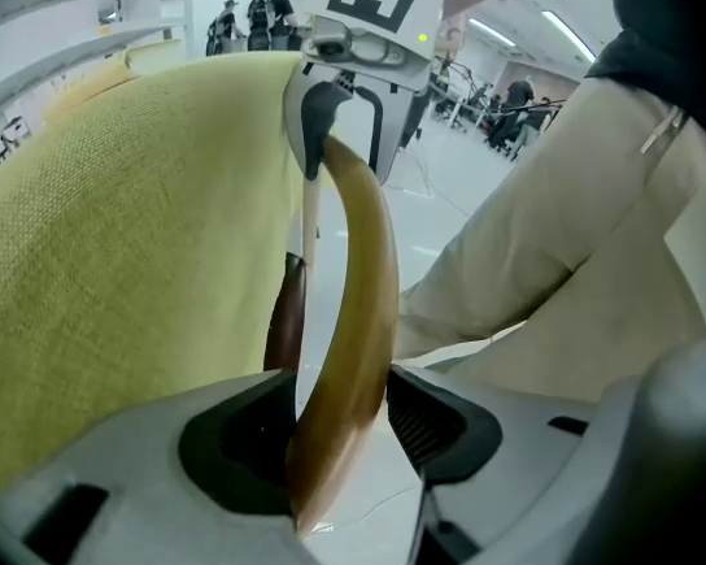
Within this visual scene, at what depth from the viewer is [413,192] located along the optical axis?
1483 mm

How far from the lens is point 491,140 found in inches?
132.89

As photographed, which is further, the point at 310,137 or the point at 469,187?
the point at 469,187

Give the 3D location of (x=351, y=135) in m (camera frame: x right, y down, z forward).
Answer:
(-0.001, -1.499, 1.716)

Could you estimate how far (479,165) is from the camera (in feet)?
7.629

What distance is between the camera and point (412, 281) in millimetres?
1055

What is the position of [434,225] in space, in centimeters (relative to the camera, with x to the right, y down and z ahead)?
(58.6, -40.5, 133.5)

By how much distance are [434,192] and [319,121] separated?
5.629 ft

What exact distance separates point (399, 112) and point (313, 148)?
0.084 metres

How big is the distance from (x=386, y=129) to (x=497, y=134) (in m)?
5.483

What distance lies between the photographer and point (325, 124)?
0.517 ft

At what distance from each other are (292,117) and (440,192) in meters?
1.810

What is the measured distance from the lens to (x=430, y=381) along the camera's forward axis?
0.258 ft

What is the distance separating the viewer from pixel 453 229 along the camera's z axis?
1.378 metres

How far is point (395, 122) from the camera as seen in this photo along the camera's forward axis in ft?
0.414

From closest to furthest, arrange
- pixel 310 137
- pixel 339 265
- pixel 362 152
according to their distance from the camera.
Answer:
pixel 310 137 < pixel 339 265 < pixel 362 152

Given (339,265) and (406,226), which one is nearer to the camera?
(339,265)
